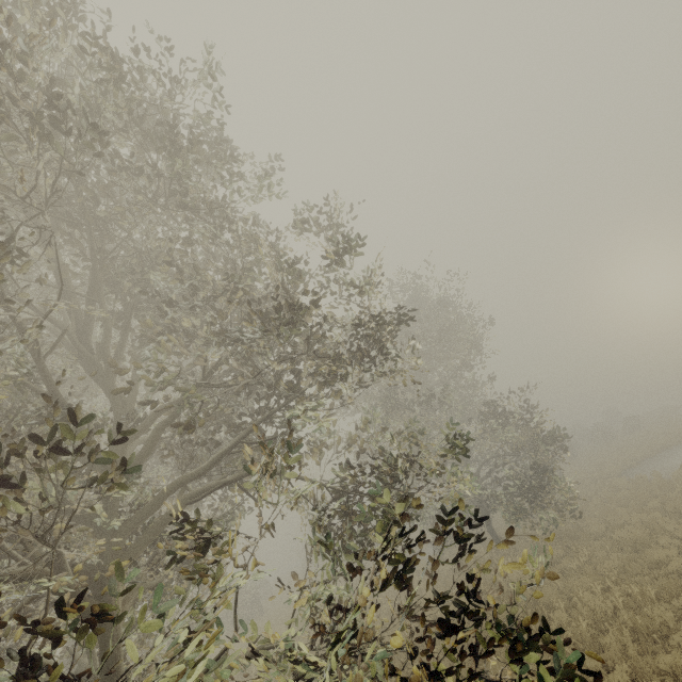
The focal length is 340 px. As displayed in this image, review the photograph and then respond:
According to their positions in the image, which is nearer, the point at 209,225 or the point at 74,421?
the point at 74,421

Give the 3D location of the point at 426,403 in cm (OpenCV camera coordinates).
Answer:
(378, 275, 1503)

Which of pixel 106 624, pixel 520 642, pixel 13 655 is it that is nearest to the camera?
pixel 13 655

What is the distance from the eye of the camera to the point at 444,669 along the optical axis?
10.4 ft

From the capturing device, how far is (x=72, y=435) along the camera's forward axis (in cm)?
340

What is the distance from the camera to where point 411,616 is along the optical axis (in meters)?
4.02

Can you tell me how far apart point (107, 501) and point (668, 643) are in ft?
39.1

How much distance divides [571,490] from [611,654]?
27.4 ft

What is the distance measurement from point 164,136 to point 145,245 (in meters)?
2.49

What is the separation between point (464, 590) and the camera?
3.57m

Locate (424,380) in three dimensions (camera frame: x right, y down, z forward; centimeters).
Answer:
(489, 234, 1995)

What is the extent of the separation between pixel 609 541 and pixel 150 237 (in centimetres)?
1805

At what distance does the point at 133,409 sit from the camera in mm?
7410

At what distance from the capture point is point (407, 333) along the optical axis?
18.1 m

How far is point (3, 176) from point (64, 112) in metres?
2.21

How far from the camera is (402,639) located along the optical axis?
294 cm

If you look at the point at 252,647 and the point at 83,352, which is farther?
the point at 83,352

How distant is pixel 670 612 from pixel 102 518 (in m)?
11.9

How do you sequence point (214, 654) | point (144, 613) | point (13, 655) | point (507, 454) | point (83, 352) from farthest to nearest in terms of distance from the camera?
point (214, 654)
point (507, 454)
point (83, 352)
point (144, 613)
point (13, 655)

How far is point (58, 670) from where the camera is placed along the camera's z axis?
8.16 ft

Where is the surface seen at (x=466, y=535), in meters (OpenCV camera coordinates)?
(1.45, 2.24, 3.94)

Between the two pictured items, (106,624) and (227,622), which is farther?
(227,622)

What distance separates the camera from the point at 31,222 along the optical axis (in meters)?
6.67
